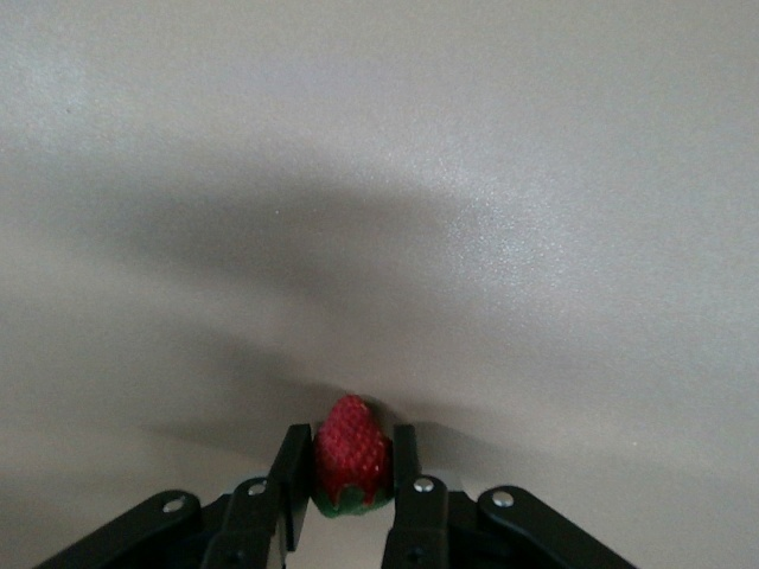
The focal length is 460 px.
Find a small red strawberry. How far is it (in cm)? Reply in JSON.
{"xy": [351, 449], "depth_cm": 13.9}
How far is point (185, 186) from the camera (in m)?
0.149
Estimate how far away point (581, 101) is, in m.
0.145
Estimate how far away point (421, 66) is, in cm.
14.4
